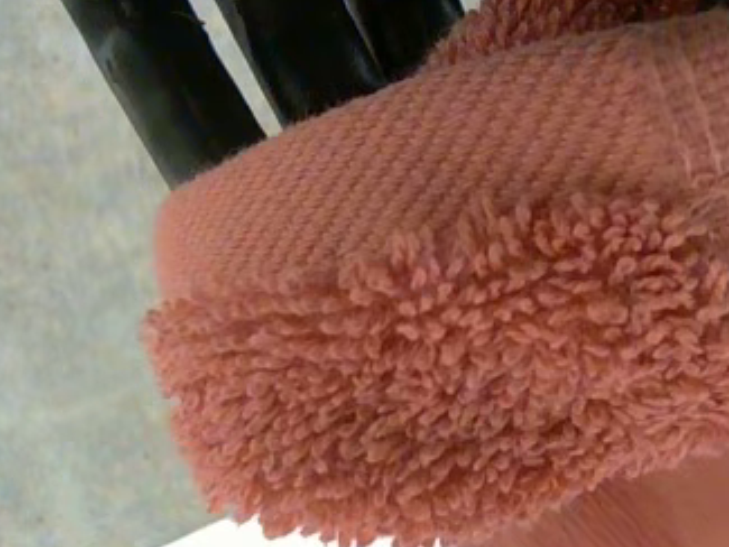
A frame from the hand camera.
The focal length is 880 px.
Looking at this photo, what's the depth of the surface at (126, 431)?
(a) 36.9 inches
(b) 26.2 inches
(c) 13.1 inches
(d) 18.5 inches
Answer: b
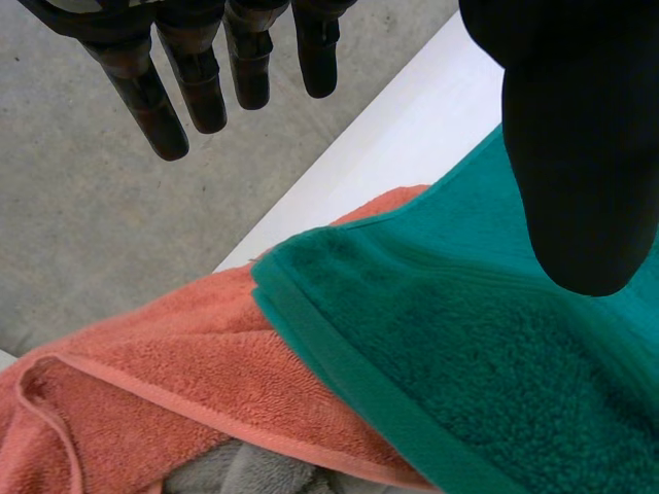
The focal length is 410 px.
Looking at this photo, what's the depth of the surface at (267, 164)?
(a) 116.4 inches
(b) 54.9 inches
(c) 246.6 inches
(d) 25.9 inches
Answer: d
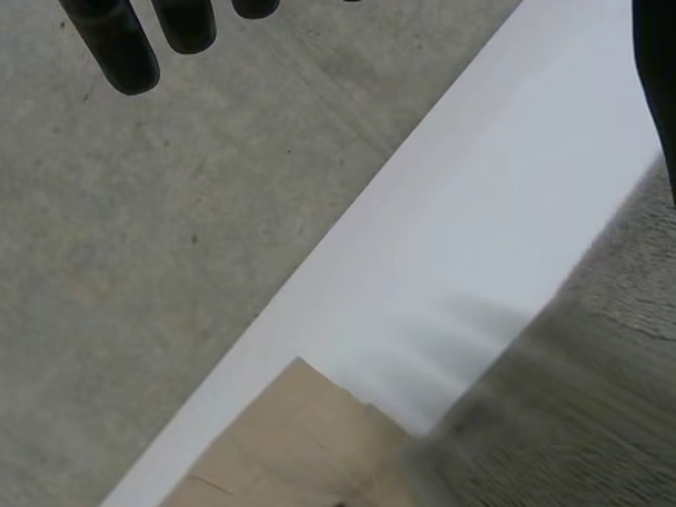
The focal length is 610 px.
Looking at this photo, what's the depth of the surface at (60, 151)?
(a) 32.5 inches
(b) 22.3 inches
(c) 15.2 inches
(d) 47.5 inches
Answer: b
